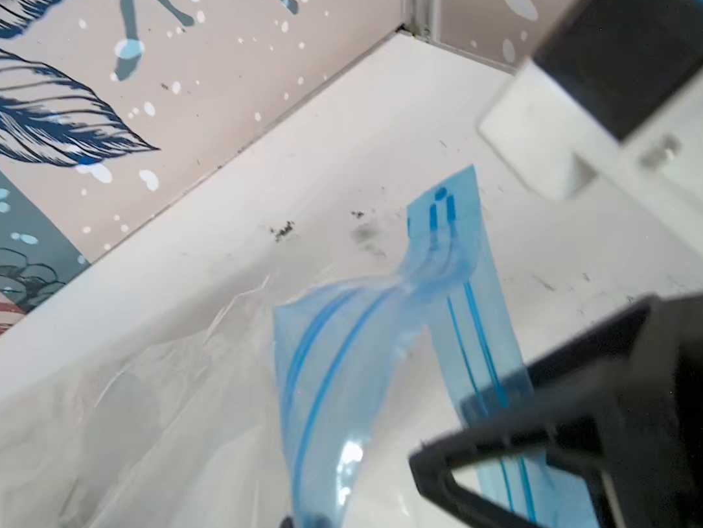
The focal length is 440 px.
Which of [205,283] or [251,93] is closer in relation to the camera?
[205,283]

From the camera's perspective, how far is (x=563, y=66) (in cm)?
10.7

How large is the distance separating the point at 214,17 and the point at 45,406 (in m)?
0.42

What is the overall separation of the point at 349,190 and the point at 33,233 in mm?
348

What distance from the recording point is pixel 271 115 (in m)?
0.60

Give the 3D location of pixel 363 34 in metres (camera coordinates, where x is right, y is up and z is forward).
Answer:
(0.013, 0.307, 0.652)

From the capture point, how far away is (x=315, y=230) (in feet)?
1.51

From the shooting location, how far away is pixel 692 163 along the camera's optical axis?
97 millimetres

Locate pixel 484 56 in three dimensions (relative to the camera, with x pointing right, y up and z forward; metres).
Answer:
(0.186, 0.278, 0.673)

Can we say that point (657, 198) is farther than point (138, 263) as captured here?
No

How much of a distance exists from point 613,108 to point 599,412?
6.1 centimetres

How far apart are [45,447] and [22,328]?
143 mm

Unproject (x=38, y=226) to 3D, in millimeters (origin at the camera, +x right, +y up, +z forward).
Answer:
(-342, 38, 442)

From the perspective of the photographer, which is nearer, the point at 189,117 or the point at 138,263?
the point at 138,263

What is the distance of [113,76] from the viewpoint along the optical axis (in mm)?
436

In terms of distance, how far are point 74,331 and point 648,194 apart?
47.9 cm

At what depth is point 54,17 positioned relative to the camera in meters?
0.38

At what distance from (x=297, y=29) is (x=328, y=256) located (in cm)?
30.6

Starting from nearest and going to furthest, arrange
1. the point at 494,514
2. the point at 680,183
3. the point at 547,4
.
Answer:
the point at 680,183 → the point at 494,514 → the point at 547,4

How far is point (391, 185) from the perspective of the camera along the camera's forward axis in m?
0.49

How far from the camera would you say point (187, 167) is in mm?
540

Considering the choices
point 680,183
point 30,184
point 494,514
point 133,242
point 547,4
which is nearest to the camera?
point 680,183

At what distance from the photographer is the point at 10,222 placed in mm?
420
